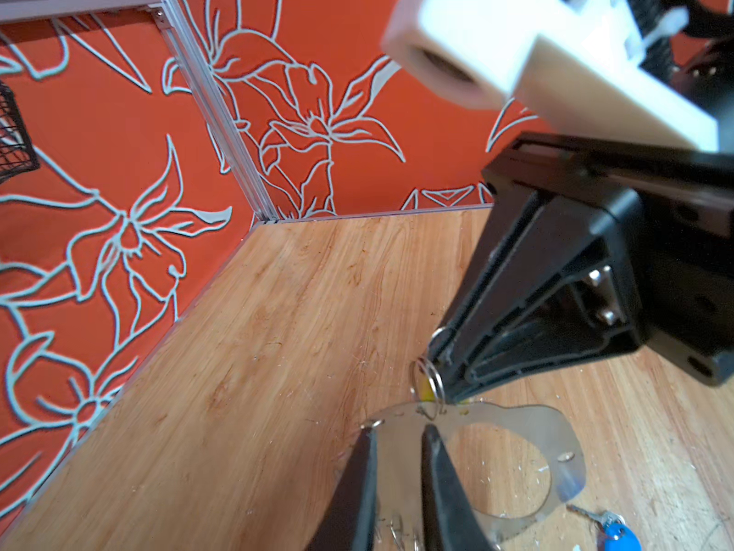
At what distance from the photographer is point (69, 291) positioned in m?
0.440

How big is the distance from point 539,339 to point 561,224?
0.051 metres

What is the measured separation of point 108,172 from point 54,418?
308 millimetres

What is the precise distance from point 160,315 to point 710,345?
2.112ft

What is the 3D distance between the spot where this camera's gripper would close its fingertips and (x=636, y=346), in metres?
0.098

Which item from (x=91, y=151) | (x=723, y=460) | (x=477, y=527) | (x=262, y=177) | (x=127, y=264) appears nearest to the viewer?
(x=477, y=527)

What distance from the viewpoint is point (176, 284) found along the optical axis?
575mm

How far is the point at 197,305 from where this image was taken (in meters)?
0.561

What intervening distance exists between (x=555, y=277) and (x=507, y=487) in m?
0.245

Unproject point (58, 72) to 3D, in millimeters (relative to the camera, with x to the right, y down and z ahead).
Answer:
(-390, -243, 426)

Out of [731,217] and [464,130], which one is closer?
[731,217]

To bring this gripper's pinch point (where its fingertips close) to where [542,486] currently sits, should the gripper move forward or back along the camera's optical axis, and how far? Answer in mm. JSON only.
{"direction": "forward", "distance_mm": 156}

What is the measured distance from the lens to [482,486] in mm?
265

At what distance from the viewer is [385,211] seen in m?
0.710

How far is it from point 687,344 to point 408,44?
118 millimetres

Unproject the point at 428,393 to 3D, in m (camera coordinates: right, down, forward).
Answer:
(0.025, 0.043, 0.120)

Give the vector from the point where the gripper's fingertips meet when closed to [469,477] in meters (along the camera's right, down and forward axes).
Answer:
(0.084, 0.120, 0.177)

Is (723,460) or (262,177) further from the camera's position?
(262,177)

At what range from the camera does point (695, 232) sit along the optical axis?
0.077 m

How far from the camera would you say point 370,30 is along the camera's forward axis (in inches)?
19.38

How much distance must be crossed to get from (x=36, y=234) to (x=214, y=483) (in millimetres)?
351

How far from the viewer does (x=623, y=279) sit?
0.299 feet

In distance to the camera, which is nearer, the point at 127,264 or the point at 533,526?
the point at 533,526

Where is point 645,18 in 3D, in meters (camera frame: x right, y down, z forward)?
(0.081, -0.070, 0.079)

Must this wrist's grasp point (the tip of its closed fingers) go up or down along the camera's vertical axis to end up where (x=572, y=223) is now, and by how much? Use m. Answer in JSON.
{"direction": "up", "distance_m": 0.062}

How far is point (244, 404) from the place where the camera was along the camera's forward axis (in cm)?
39.4

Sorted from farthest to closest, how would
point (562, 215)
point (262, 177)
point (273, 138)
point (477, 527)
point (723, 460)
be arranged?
point (262, 177) > point (273, 138) > point (723, 460) > point (562, 215) > point (477, 527)
